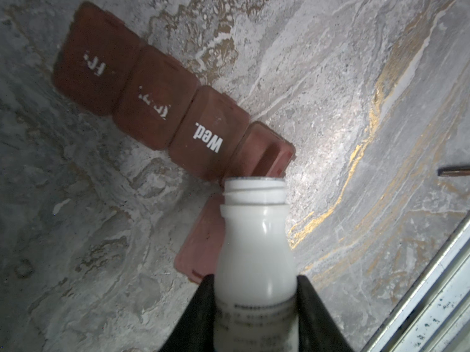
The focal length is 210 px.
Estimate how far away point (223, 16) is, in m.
0.112
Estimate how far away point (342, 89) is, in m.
0.124
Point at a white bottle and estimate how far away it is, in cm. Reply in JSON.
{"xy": [255, 329], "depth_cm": 7.0}
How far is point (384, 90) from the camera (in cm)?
12.5
